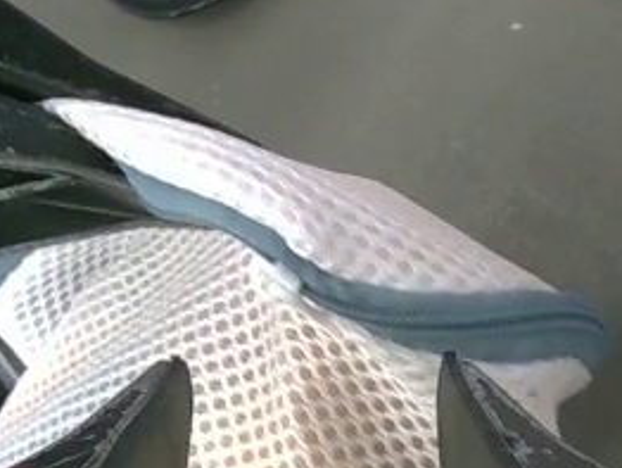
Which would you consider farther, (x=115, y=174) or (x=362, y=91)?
(x=362, y=91)

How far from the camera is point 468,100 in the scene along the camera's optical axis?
1.277ft

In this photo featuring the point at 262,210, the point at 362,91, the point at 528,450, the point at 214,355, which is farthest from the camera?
the point at 362,91

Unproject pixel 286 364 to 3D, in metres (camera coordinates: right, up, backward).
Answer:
(-0.005, -0.025, -0.176)

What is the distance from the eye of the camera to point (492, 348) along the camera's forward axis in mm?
161

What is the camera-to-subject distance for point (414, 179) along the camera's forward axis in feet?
1.298

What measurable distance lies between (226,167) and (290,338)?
35mm

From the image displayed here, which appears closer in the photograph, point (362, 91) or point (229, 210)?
point (229, 210)

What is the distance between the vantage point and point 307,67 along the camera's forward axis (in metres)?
0.440

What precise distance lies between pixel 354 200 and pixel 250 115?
0.968ft

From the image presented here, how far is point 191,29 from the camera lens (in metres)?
0.487

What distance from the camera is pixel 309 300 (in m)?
0.170

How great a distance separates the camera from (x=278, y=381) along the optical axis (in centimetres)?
17.6

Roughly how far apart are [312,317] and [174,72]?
0.336m

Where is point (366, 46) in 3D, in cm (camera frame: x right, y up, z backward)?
(2.6, 8.5, -42.4)

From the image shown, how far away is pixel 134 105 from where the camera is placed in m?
0.181

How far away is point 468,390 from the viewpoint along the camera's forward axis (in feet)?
0.408

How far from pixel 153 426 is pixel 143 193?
0.206 ft

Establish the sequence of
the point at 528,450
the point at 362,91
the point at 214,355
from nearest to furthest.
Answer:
the point at 528,450, the point at 214,355, the point at 362,91

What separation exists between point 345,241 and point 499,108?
24.0 cm

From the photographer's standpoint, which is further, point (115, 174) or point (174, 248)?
point (174, 248)

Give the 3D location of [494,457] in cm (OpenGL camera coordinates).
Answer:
(2.0, -2.5, -10.1)

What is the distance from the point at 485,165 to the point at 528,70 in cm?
4.2
